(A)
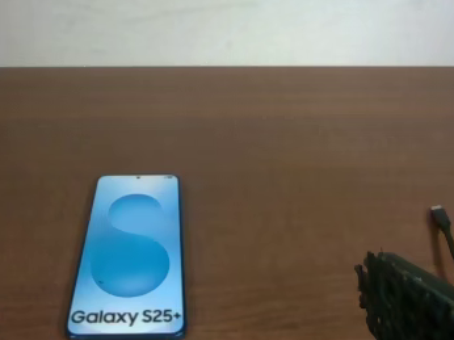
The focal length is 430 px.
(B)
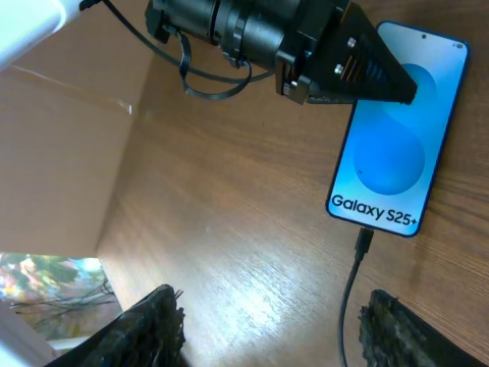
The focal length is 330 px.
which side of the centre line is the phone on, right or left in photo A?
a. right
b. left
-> b.
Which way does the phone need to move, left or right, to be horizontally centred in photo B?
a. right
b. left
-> b.
